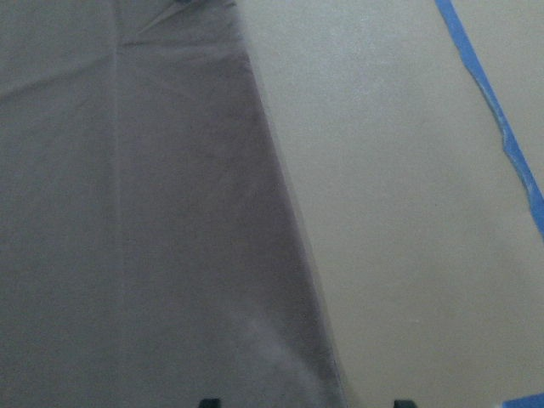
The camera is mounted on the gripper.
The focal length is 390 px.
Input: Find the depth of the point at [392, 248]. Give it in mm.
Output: 246
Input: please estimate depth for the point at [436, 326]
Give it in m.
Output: 0.229
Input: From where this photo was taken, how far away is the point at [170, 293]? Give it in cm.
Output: 26.7
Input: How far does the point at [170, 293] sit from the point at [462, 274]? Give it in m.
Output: 0.187
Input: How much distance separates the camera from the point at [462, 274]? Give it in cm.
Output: 23.4
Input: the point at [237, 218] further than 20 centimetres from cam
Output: yes
